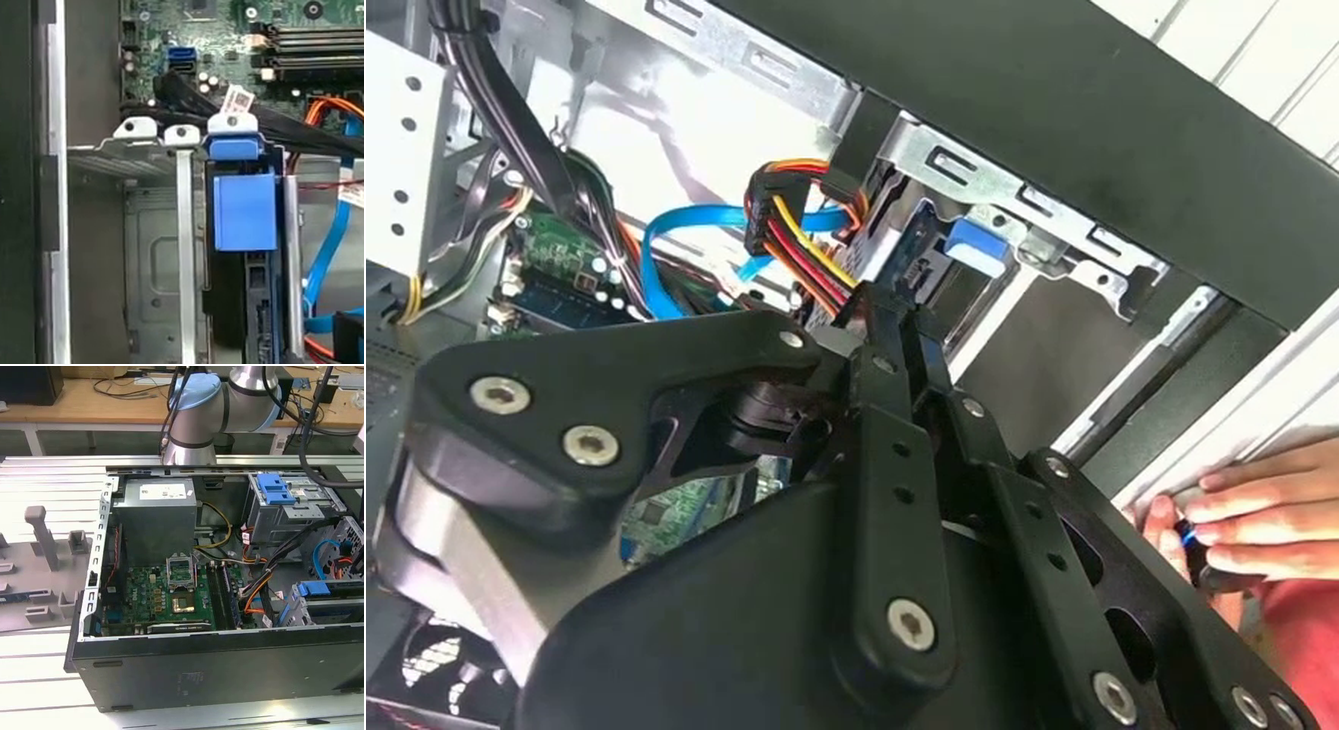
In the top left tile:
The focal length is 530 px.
> How far away does pixel (286, 264) sit from the point where this was shot?
Roughly 19.0 centimetres
> What depth would a depth sensor at the camera report for the disk at (242, 212)?
Roughly 18.3 centimetres
> What distance is pixel (341, 48) from the camera at?
Roughly 30.8 centimetres
> Can you tell if pixel (56, 77) is more than 11 centimetres away from the camera?
Yes
> For this image, determine the depth of pixel (307, 109).
Roughly 31.3 centimetres
> Taking depth into account, what's the distance between pixel (325, 127) and the disk at (242, 212)?
Roughly 15.7 centimetres
> What's the depth to pixel (113, 310)?
Roughly 30.2 centimetres
